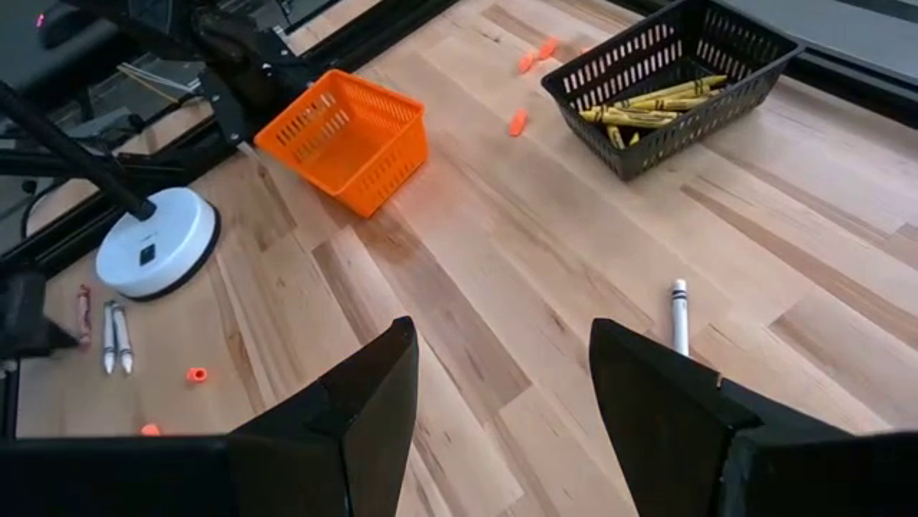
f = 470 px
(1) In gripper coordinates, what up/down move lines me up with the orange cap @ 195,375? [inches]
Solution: 6.9 inches down
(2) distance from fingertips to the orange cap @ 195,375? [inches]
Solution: 15.0 inches
